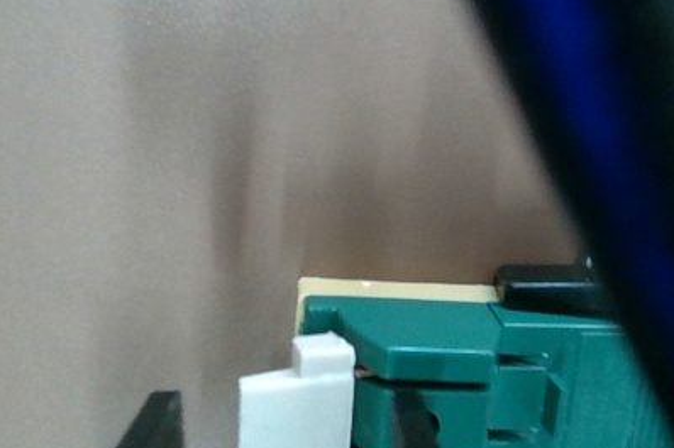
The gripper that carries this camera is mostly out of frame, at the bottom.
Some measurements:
1. What's the left-right and up-down distance between where the gripper is pointing and the small white block near (295, 425) (inches)? Answer in JSON. Use signs: + is right and up.
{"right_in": 0.1, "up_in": 0.2}
2. The small white block near (295, 425) — depth (inches)? Answer in JSON.
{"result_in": 6.1}
